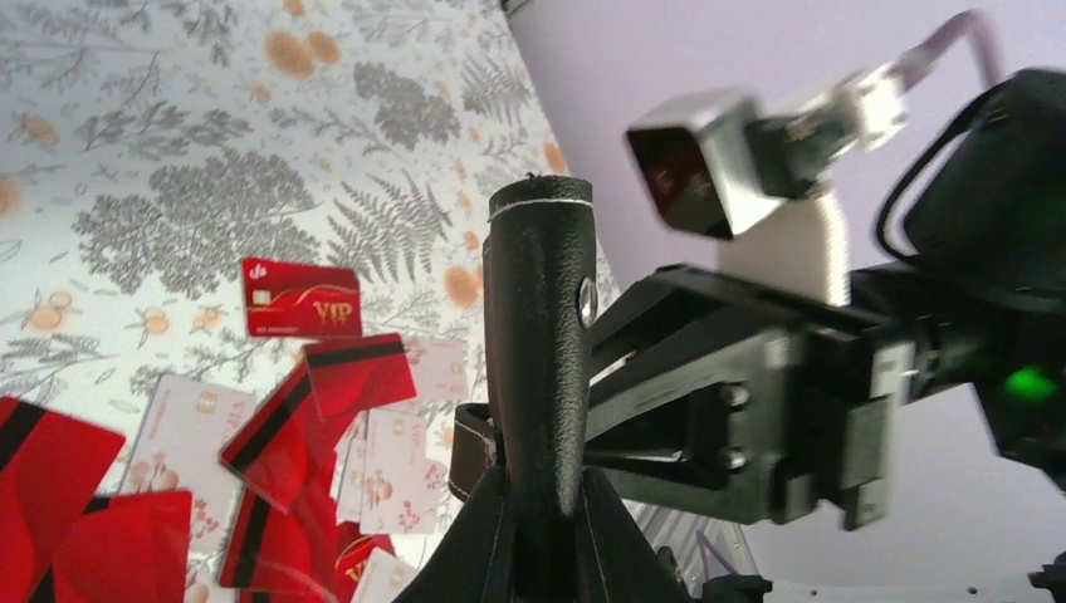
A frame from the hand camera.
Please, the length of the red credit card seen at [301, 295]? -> 8.1 cm
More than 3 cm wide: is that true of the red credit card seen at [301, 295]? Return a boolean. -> true
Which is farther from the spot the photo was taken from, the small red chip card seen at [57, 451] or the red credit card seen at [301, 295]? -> the red credit card
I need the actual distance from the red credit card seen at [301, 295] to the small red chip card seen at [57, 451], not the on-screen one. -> 15.8 cm
